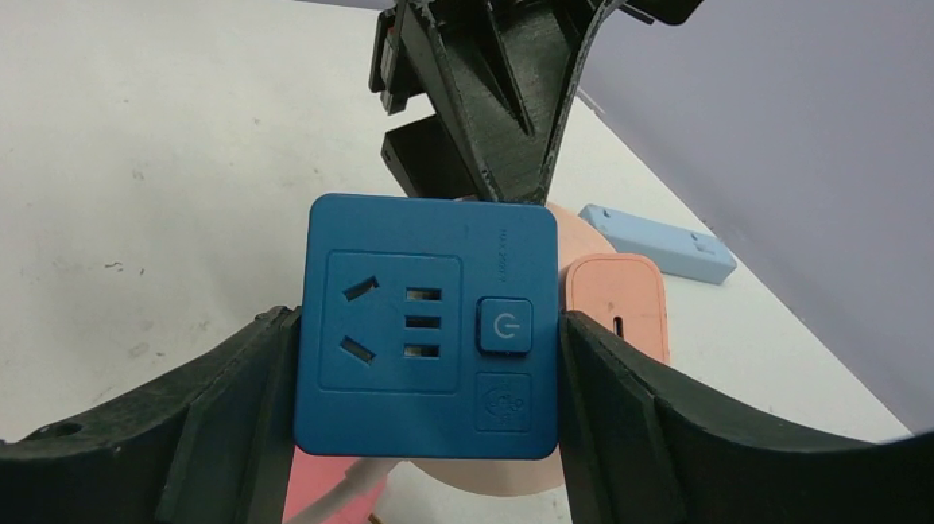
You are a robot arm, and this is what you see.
<question>Which of the blue cube socket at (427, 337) or the light blue plug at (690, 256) has the larger y coordinate if y increases downward in the image?</question>
<answer>the blue cube socket</answer>
<question>Someone sees this photo directly on a screen. Which half, left or right, should they look at to find the light blue plug?</question>
<answer>right</answer>
<question>Which way, leftward or rightward in the camera's view, must the blue cube socket be slid to knock into the light blue plug?</question>
<answer>rightward</answer>
